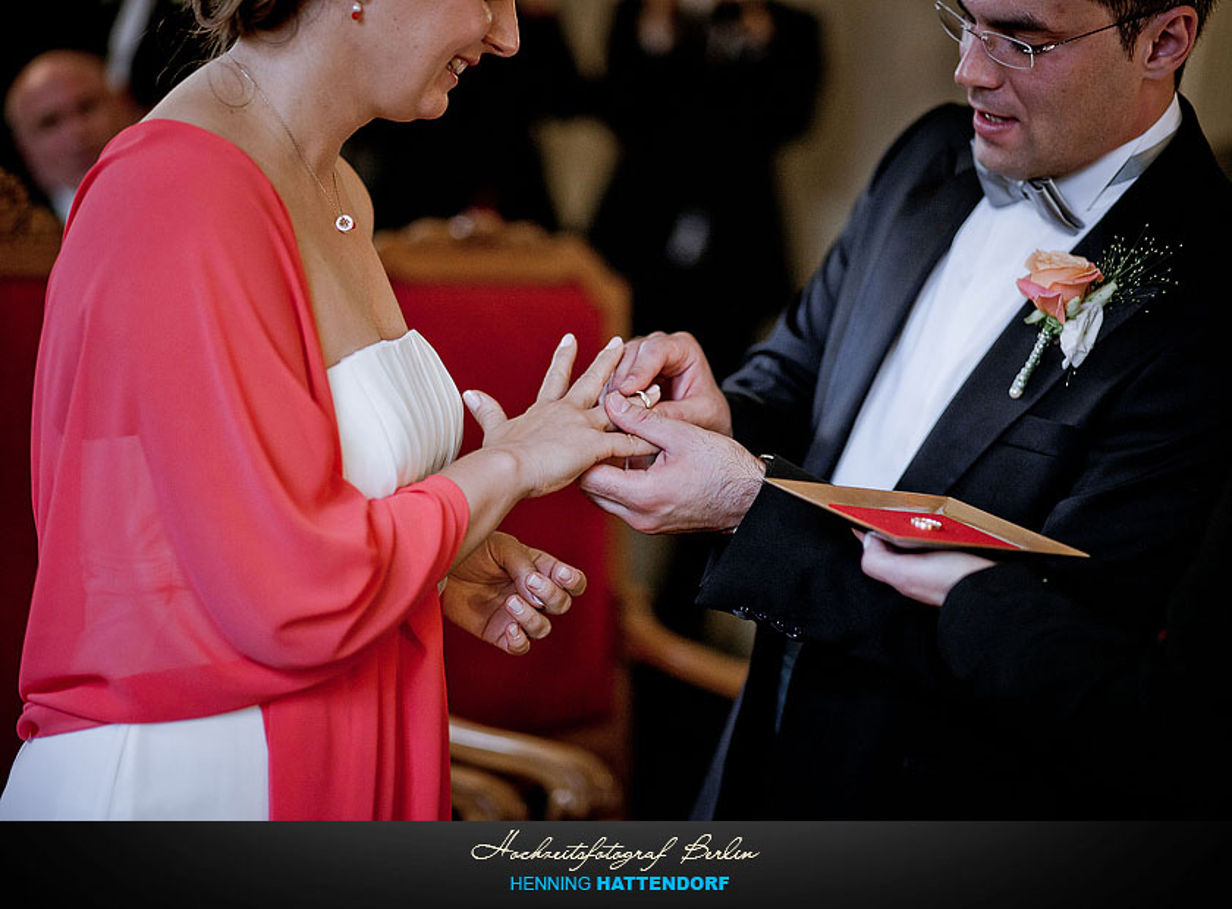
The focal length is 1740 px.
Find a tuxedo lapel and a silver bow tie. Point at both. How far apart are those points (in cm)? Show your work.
Tuxedo lapel: at (1018, 337), depth ≈ 167.5 cm
Silver bow tie: at (1049, 189), depth ≈ 169.1 cm
Difference in the image plane ≈ 14.9 cm
Depth difference = 169.1 - 167.5 = 1.6 cm
Straight-line distance = √(difference in the image plane² + depth difference²) = √(14.9² + 1.6²) = 15.0 cm
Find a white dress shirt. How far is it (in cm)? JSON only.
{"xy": [971, 314], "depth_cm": 176.3}
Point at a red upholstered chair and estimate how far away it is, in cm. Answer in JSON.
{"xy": [505, 359], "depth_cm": 207.4}
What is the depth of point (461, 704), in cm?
213.0
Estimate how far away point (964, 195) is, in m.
1.837
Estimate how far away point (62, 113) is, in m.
2.261
